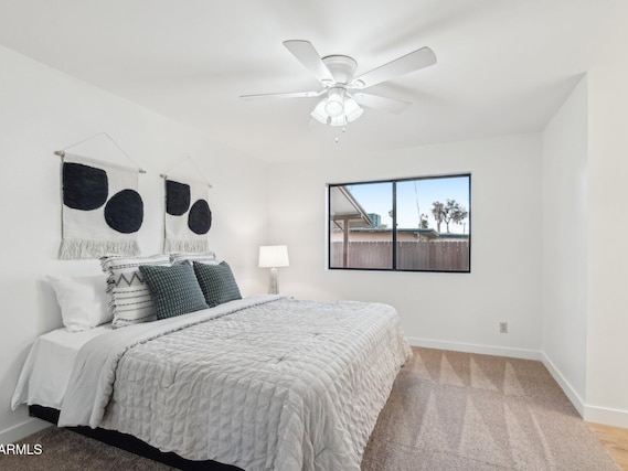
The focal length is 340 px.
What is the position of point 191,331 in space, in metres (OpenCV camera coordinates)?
(-0.74, 0.58, 2.08)

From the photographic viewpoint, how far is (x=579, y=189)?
248 centimetres

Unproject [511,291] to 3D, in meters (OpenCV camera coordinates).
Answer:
(2.10, 0.60, 3.62)

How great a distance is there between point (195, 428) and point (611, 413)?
8.70 feet

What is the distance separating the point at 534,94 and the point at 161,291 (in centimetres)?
313

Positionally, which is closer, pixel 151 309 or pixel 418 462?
pixel 418 462

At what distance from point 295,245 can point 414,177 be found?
5.85ft

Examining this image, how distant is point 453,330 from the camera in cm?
384

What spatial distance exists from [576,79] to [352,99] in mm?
1611

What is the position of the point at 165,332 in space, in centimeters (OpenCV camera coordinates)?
(-88, 57, 202)

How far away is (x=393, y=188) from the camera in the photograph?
428 cm

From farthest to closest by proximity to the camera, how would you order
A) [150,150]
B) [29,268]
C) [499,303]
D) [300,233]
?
[300,233] → [499,303] → [150,150] → [29,268]

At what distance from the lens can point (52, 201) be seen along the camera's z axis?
7.55 ft

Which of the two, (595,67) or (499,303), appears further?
(499,303)

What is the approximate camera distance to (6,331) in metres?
2.06

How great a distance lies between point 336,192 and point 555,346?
2.93 metres

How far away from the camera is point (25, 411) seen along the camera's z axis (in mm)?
2150

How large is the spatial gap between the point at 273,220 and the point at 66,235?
8.88 feet

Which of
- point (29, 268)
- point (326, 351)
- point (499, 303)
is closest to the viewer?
point (326, 351)

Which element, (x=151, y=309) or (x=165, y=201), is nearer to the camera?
(x=151, y=309)

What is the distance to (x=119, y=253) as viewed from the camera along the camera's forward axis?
106 inches

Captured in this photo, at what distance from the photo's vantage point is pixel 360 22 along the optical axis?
1.79 meters

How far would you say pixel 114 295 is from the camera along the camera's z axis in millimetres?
2290
